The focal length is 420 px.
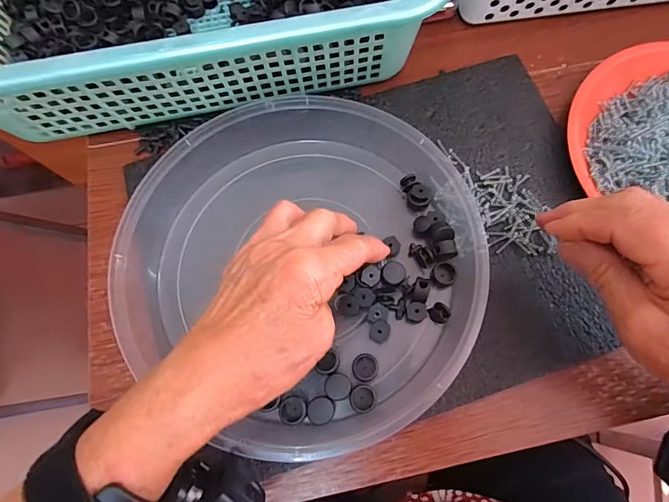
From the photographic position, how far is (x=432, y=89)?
1.128 feet

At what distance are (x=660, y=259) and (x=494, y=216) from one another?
0.13 m

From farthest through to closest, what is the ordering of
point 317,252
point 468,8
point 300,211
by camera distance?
point 468,8, point 300,211, point 317,252

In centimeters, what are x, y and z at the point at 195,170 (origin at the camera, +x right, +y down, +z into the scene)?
(-10.2, -5.9, 32.0)

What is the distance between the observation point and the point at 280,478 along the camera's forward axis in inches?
10.57

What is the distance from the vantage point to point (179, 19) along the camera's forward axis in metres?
0.37

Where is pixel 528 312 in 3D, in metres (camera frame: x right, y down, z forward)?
(0.137, 0.043, 0.286)

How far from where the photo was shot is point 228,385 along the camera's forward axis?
187 millimetres

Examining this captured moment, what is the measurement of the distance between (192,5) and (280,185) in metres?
0.18

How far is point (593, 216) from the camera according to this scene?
21.0 centimetres

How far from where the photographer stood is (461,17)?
37.2 centimetres

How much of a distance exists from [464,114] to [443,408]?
22.7 centimetres

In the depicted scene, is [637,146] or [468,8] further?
[468,8]

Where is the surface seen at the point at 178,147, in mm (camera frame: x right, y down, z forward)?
(-107, -71, 299)

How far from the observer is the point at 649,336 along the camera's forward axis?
19.2 centimetres

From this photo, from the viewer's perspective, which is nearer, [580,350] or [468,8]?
[580,350]

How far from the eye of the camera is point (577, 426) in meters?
0.27

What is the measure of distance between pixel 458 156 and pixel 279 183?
0.14 metres

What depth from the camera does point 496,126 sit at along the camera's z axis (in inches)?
12.93

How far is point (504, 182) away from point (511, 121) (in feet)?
0.19

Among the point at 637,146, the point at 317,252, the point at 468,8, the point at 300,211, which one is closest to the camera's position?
the point at 317,252

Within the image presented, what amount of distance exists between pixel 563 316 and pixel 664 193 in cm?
11.4

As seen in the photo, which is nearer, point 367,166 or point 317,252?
point 317,252
